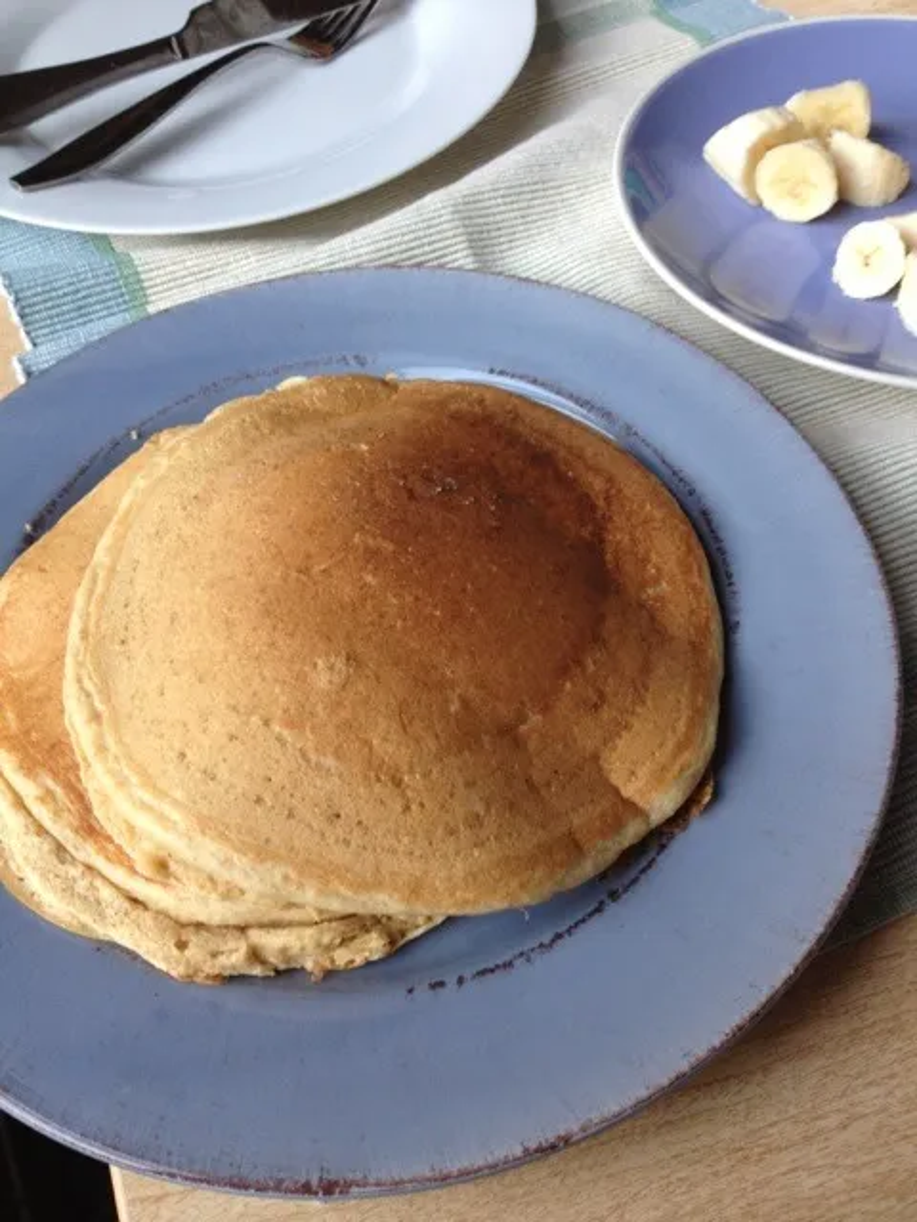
depth check: the golden brown pancake @ x=392, y=653 vs point x=121, y=157, which is farther
point x=121, y=157

depth check: the banana slice @ x=749, y=146 vs point x=511, y=1028, which is farther
banana slice @ x=749, y=146

Point x=23, y=1001 — depth, in meters? Leave out the unit.
0.476

Less than 0.27 m from the camera: is that where point x=791, y=581 is? (yes/no)
no

The golden brown pancake @ x=392, y=653 from the banana slice @ x=749, y=146, distance, in meters? Leave out the unit.
0.293

Find the distance between point x=23, y=1001 and point x=121, y=157. [meters] Leave out the unit.
0.357

